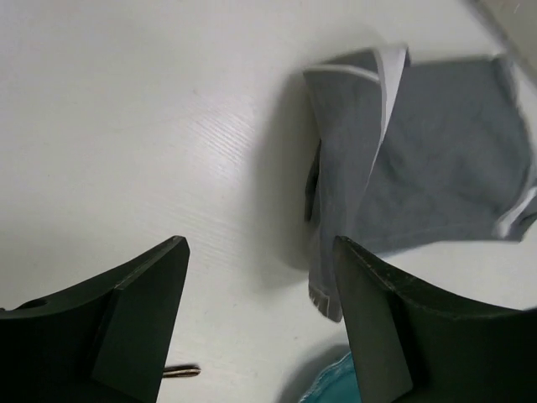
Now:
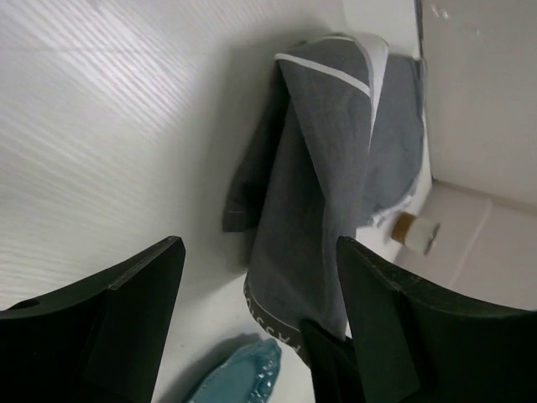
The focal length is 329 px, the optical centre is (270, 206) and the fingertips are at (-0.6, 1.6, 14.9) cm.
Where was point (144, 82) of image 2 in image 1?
[227, 127]
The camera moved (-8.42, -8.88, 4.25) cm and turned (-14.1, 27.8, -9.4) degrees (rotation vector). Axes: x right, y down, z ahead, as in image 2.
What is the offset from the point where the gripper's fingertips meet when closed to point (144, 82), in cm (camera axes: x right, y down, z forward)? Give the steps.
Same point in image 1: (227, 127)
Lens distortion: small
With the camera's turn undone = (227, 127) rotated by (14.1, -27.8, 9.4) degrees = (49, -21)
Parallax in y = -21 - 82 = -103 px
Pixels from centre = -21 - 206 = -227 px
Depth = (focal length * move down - pixels from centre * move ahead) / parallax = (329 * (-8.88) - (-227) * 4.25) / (-103) = (-2921.52 - (-964.75)) / (-103) = -1956.77 / (-103) = 19.0 cm
Right of the camera = (x - centre x) * depth / focal length = (144 - 270) * 19.0 / 329 = -7.3 cm
Down from the camera = (y - centre y) * depth / focal length = (82 - 206) * 19.0 / 329 = -7.2 cm
Offset = (right, down, depth) - fingertips = (-7.3, -7.2, 19.0) - (-0.6, 1.6, 14.9) = (-6.7, -8.8, 4.1) cm
Is that point where the fingertips would close? no
